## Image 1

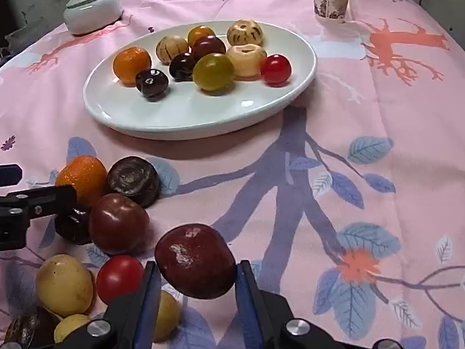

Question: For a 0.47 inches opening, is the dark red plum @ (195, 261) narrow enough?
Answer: No.

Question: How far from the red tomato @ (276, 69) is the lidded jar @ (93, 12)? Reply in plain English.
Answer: A straight line from the lidded jar @ (93, 12) to the red tomato @ (276, 69) would be 19.2 inches long.

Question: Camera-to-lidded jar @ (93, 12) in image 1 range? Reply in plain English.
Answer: In camera coordinates, the lidded jar @ (93, 12) in image 1 has a depth of 21.8 inches.

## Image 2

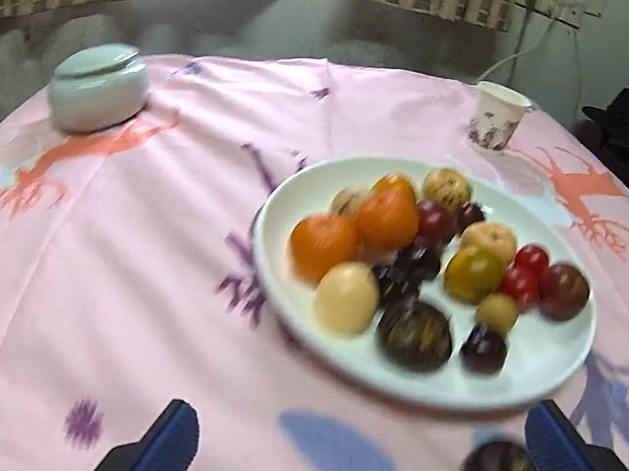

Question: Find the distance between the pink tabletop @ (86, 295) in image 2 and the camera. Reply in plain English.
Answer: Looking through the camera, the pink tabletop @ (86, 295) in image 2 is about 9.7 inches away.

